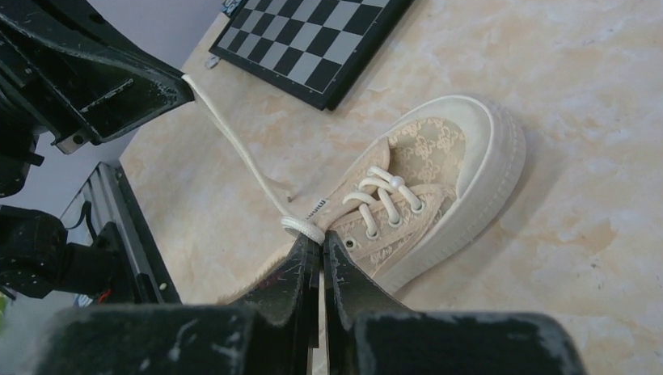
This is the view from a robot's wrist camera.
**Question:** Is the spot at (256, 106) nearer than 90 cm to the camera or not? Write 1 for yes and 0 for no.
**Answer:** 1

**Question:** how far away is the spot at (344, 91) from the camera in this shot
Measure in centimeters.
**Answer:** 36.2 cm

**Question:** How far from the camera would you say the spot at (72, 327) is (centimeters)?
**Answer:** 3.2 cm

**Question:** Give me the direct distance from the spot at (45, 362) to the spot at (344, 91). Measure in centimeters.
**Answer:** 35.3 cm

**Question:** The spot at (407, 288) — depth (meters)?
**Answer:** 0.251 m

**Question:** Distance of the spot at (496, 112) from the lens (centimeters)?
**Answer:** 21.4 cm

